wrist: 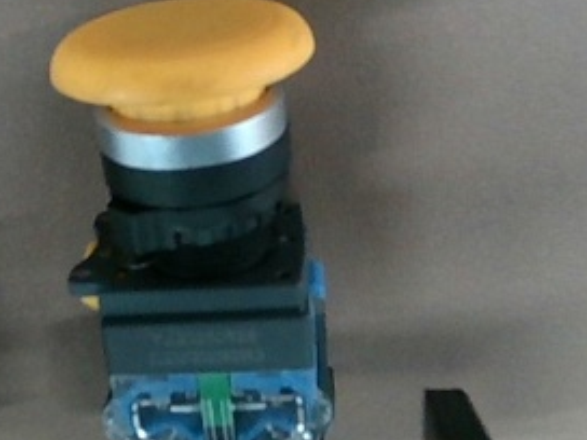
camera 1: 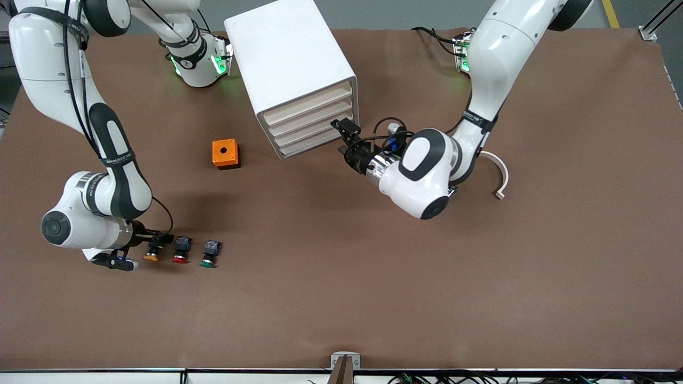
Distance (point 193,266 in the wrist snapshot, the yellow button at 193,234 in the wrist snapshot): 0.008 m
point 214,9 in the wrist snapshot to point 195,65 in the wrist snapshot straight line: 0.019 m
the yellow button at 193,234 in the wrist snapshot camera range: 0.128 m
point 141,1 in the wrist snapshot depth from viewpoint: 0.140 m
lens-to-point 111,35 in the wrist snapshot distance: 0.125 m
